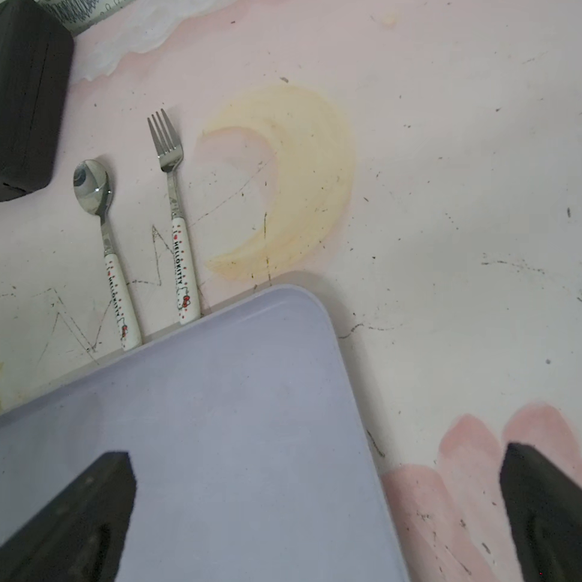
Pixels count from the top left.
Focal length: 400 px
lateral/vertical alignment correction for the lilac tray at (x=260, y=524)
Measure in centimetres. A rough figure will do. Don't use digits.
Left: three centimetres, down: fifteen centimetres.

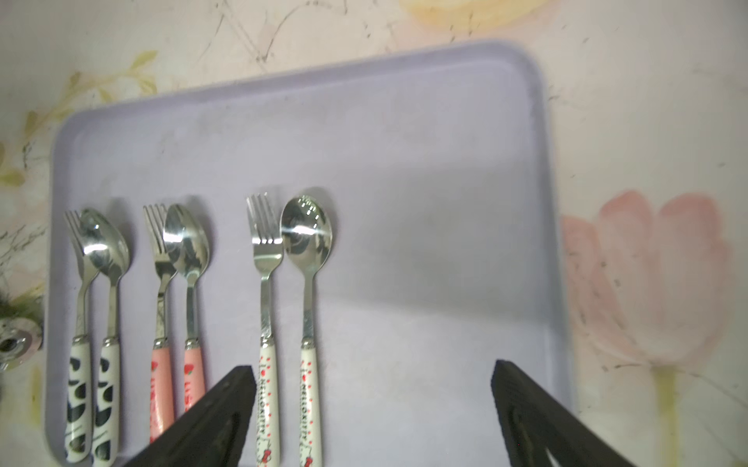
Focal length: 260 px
lateral/vertical alignment correction for the fork at (x=263, y=219)
Measure in centimetres. A rough figure will do. Don't use digits.
Left: eight centimetres, up: zero centimetres.

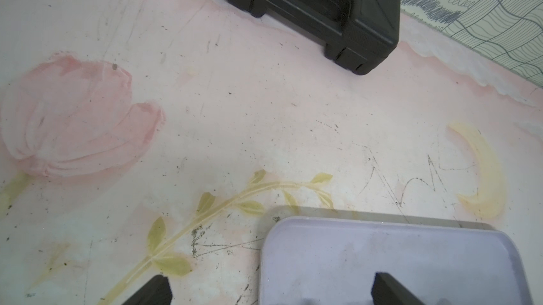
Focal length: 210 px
lateral/vertical alignment correction for the black case at (x=348, y=12)
Measure in centimetres. A rough figure will do. Don't use digits.
Right: nine centimetres, up: thirteen centimetres.

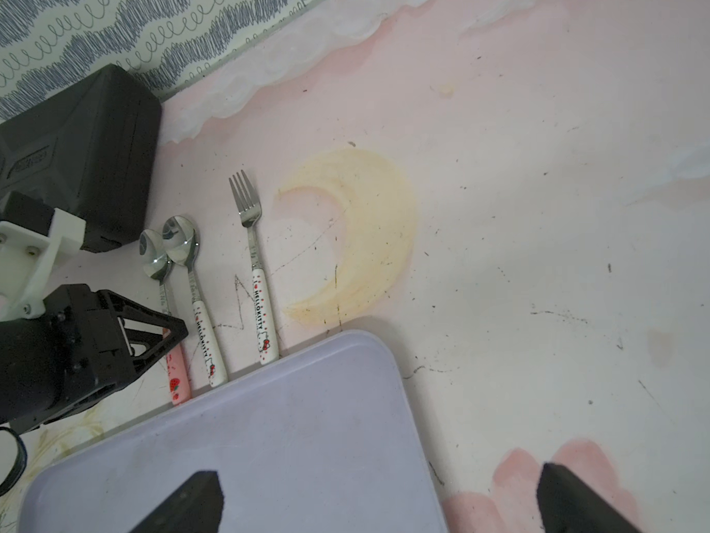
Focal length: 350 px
lateral/vertical alignment correction for the fork at (x=244, y=193)
Measure in centimetres. A rough figure will do. Don't use digits.
Left: fourteen centimetres, up: one centimetre.

